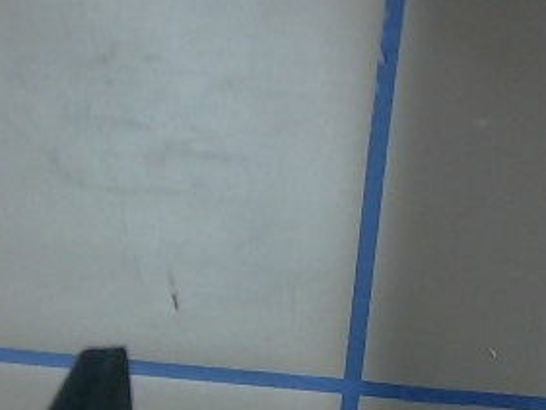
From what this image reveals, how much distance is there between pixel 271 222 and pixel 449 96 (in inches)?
4.60

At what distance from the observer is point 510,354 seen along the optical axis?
505 millimetres

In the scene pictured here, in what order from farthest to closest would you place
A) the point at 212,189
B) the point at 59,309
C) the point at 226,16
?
1. the point at 59,309
2. the point at 212,189
3. the point at 226,16

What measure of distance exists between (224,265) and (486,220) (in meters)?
0.144

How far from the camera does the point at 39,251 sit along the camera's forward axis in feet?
1.681

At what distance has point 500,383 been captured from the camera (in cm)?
51.3

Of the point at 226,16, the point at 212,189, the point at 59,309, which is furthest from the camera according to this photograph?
the point at 59,309

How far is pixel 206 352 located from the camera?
52.7cm

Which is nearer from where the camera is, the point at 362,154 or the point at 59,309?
the point at 362,154

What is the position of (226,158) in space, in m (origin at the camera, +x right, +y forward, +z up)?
(-0.024, 0.478, 0.025)

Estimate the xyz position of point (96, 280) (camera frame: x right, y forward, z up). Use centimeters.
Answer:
(-9.7, 51.6, -4.1)

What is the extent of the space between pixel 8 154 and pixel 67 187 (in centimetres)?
3.5

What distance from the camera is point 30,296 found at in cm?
52.5

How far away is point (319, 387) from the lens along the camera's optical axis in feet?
1.730

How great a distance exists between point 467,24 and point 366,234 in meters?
0.124

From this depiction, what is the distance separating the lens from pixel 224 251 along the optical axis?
0.500m

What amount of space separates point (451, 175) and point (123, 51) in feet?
0.589

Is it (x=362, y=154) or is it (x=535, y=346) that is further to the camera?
(x=535, y=346)

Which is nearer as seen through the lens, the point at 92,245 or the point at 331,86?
the point at 331,86

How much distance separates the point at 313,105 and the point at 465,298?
136 millimetres

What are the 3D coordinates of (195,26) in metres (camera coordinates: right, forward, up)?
(-0.039, 0.452, 0.089)

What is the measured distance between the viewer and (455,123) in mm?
456

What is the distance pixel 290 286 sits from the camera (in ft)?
1.653
